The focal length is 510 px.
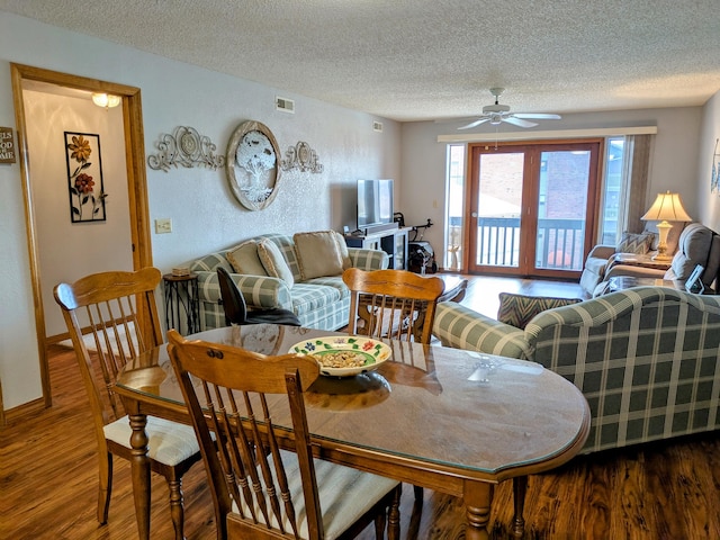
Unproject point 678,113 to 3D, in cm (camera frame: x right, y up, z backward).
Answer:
(402, 198, -646)

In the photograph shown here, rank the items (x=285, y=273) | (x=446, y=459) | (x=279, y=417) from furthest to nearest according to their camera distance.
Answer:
(x=285, y=273) > (x=279, y=417) > (x=446, y=459)

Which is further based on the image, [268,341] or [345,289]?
[345,289]

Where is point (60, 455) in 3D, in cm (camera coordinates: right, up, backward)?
(-156, -96, -267)

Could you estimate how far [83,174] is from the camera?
15.9ft

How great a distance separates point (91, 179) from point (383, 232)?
3407mm

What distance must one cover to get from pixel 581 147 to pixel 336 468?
6820mm

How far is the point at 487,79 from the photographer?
4.64m

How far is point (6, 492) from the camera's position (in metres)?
2.35

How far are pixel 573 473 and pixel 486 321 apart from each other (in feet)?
2.85

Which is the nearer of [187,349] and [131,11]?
[187,349]

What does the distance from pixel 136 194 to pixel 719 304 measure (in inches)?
145

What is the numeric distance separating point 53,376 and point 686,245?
5.41 m

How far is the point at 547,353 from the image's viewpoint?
89.5 inches

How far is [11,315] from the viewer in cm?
301

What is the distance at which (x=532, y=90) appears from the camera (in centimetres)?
521

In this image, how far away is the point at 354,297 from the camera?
2.43 metres

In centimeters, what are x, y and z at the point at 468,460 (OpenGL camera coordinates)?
(25, -44, -119)

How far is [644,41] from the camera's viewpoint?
3.43m

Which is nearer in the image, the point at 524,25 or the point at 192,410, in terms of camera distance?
the point at 192,410

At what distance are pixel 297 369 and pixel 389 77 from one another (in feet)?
13.0

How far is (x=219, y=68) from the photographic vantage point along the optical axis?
13.9 feet

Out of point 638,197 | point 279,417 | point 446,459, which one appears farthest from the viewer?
point 638,197
